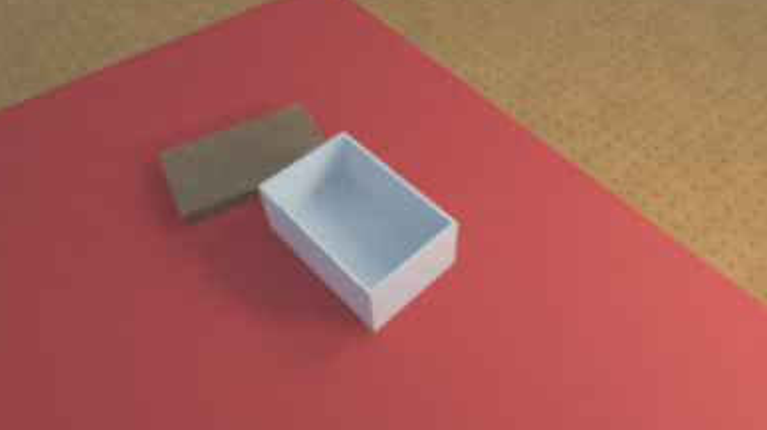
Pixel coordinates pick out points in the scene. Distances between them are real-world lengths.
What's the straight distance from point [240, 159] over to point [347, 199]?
approximately 183mm
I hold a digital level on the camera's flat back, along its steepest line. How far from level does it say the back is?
approximately 37°
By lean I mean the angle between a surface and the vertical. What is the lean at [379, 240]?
approximately 90°
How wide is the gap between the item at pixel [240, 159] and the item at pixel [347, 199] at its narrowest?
approximately 24mm
